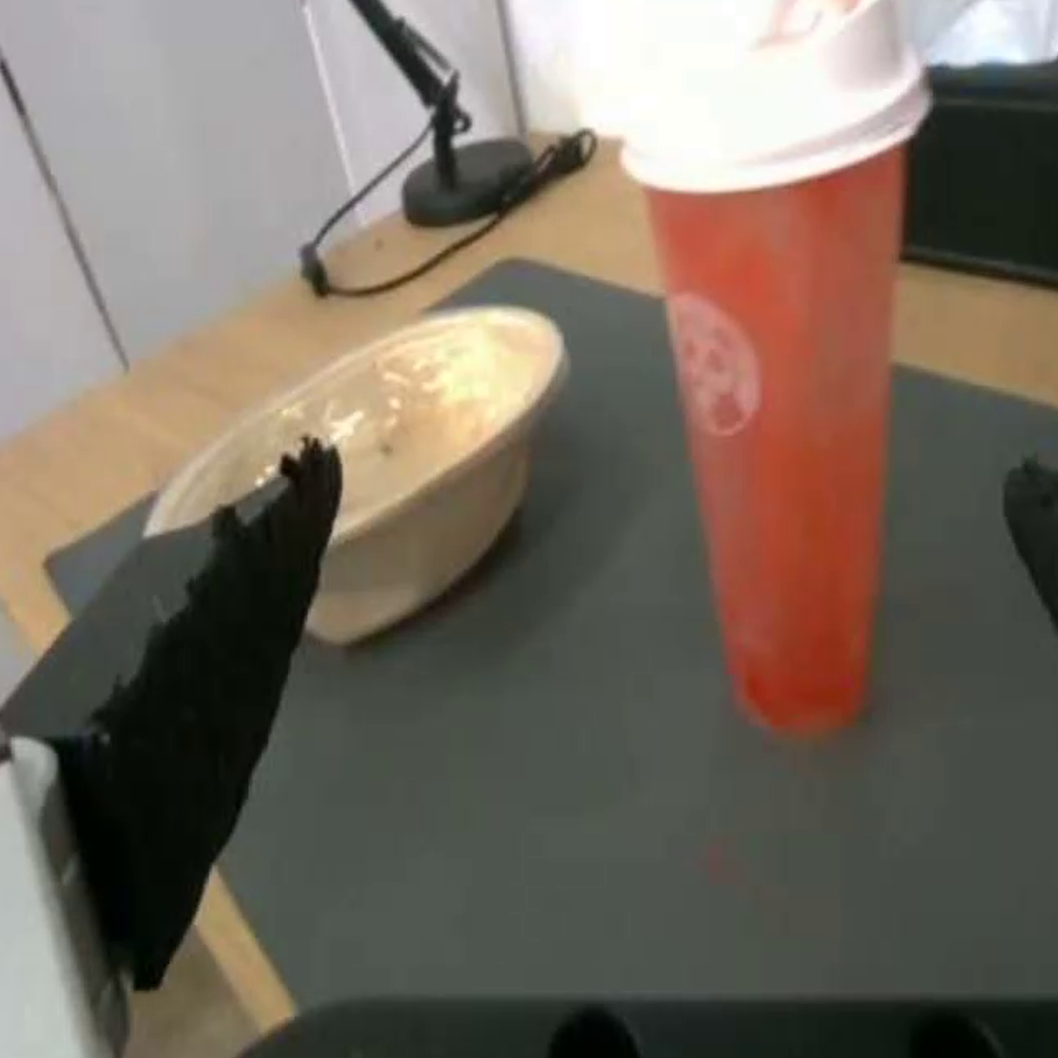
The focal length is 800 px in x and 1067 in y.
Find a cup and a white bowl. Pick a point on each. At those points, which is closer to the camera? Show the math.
Cup: at (765, 158), depth ~ 21.5 cm
White bowl: at (431, 408), depth ~ 46.7 cm
Compare the depths: 21.5 < 46.7
Answer: cup
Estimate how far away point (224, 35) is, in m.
1.08
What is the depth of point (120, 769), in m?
0.08
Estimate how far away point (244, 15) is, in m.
1.10
